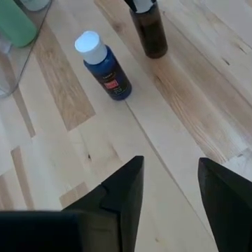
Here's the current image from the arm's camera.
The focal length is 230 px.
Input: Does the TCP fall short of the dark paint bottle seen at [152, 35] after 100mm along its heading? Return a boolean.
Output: true
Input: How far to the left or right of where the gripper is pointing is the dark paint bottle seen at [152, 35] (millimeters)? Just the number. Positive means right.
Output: -11
